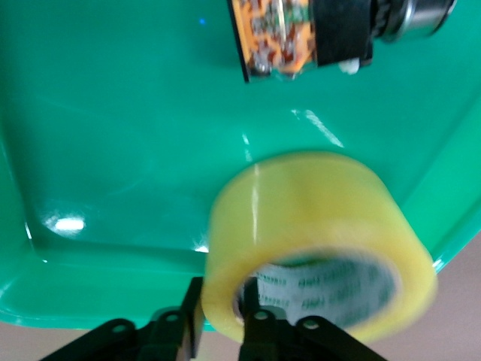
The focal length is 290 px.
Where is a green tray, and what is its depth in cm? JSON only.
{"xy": [131, 114], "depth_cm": 12.8}
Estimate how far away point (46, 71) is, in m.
0.113
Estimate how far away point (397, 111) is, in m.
0.139
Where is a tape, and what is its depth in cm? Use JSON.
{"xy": [310, 223], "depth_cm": 11.2}
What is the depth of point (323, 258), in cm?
19.0
